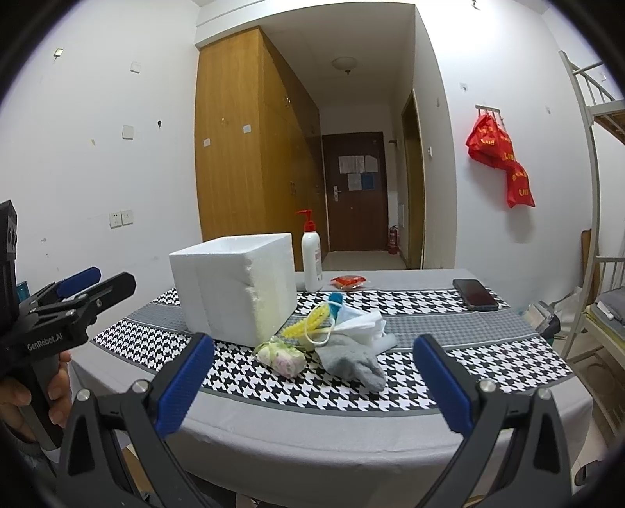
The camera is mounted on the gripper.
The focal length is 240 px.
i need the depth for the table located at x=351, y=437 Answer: approximately 0.198 metres
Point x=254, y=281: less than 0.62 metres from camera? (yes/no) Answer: yes
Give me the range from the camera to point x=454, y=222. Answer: approximately 1.311 metres
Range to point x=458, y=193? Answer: approximately 1.209 metres
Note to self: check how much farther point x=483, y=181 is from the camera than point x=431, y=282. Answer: approximately 0.560 metres
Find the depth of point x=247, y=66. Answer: approximately 1.307 metres
